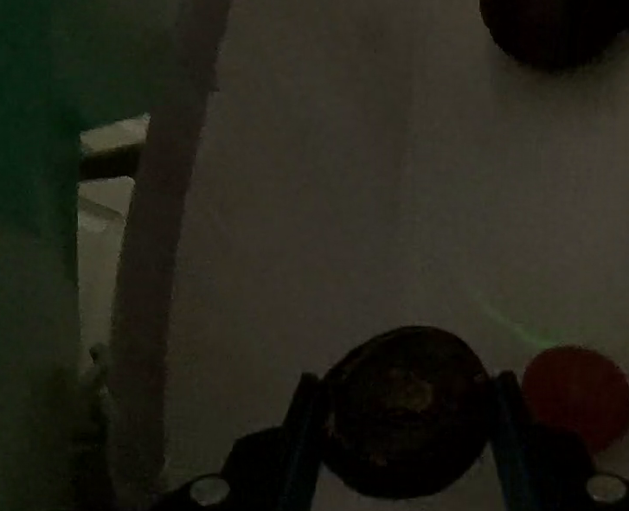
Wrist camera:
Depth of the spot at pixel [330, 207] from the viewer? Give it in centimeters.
Maybe 15.5 cm.
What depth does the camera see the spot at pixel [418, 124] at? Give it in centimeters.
18.8 cm or so.
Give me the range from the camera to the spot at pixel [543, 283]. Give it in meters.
It's 0.149 m away.
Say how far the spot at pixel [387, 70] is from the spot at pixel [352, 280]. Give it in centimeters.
Close to 7.9 cm.
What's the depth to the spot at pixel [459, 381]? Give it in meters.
Roughly 0.108 m.
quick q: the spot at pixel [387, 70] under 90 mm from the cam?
No.
